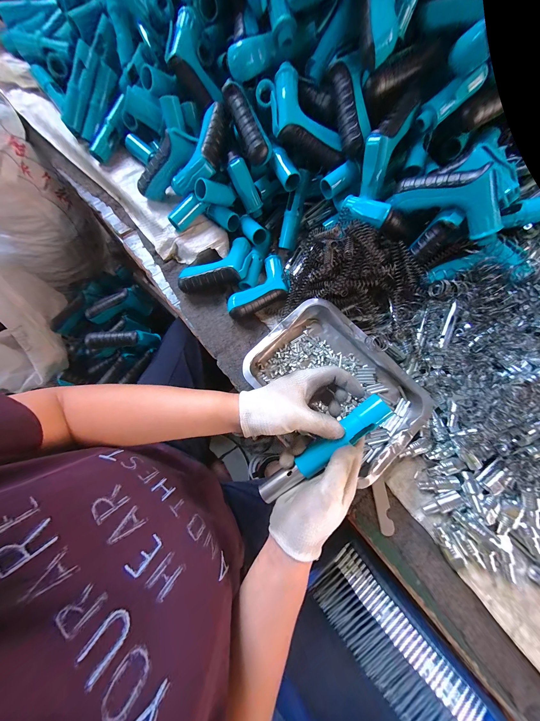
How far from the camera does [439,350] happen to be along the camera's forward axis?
36.9 cm

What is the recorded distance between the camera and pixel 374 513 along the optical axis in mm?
344

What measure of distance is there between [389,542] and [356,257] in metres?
0.405

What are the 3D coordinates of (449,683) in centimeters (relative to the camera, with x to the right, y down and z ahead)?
(33.9, 60.9, 45.3)

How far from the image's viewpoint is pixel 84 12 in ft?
1.367

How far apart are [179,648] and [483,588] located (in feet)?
1.298

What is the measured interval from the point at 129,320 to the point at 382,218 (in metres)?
0.564

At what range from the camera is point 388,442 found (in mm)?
357

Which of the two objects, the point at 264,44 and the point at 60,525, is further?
the point at 264,44

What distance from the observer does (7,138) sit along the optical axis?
44.6 cm

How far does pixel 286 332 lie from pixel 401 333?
0.611 ft

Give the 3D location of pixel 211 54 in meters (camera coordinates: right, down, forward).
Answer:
(-0.096, -0.500, 0.392)

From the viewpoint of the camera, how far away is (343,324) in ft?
1.270

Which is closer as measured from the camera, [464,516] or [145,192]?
[464,516]

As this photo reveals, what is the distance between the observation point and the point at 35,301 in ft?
2.061

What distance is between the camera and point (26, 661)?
0.418 feet

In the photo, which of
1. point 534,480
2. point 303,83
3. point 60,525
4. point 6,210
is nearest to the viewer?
point 60,525

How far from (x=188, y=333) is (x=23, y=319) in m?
0.429

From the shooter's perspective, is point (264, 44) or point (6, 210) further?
point (6, 210)

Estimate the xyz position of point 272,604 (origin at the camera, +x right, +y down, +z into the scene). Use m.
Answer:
(0.002, 0.250, 0.246)

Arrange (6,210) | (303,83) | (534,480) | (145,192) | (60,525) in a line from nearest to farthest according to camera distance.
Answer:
(60,525)
(534,480)
(303,83)
(145,192)
(6,210)

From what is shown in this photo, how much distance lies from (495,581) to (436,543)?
9.7 centimetres

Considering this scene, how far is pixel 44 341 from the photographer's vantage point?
59.8 cm
